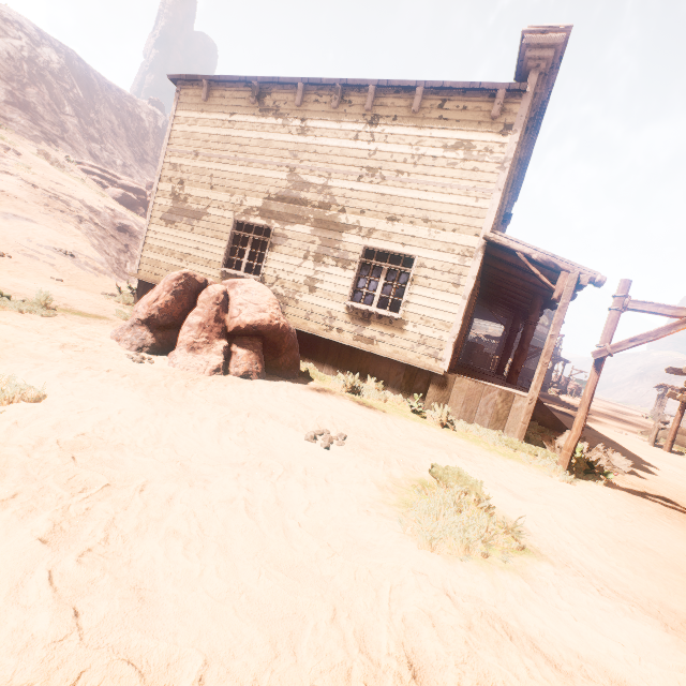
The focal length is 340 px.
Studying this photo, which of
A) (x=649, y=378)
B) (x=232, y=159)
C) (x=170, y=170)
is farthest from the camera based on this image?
(x=649, y=378)

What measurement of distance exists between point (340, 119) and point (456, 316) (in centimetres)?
581

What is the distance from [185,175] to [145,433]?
9.83 m

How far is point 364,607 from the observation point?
1.94 meters

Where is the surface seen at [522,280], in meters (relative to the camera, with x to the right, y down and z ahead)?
(4.75, -1.66, 9.08)

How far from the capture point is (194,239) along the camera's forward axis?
10234 mm

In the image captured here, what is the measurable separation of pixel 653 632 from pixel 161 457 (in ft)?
12.7

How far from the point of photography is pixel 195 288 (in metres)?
6.54

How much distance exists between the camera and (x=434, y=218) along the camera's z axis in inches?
309

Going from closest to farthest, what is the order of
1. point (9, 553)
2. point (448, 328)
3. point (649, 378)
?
point (9, 553) → point (448, 328) → point (649, 378)

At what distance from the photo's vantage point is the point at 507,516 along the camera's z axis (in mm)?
3621

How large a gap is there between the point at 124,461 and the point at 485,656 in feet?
8.97

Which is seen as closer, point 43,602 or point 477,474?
point 43,602

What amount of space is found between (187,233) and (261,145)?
3.37 meters

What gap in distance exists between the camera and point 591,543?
11.7 ft

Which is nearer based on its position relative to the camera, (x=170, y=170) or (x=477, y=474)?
(x=477, y=474)

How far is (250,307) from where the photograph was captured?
671cm

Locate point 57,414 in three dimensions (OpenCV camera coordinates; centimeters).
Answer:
(-257, 64, 309)

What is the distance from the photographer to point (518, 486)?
4.61 m

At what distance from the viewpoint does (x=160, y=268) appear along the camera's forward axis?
1070cm

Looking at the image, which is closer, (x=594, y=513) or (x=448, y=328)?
(x=594, y=513)

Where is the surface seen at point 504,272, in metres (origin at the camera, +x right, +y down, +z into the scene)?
(4.65, -2.02, 9.88)

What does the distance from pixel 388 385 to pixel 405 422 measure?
2022 millimetres
